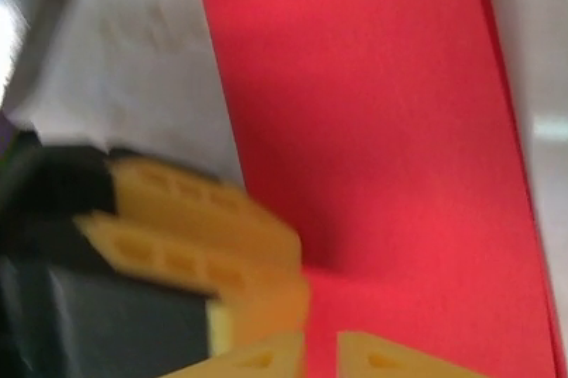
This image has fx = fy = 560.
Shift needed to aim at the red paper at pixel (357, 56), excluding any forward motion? That's 1.1 cm to the right and 2.6 cm up.
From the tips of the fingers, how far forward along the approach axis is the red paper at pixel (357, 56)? About 9.0 cm.
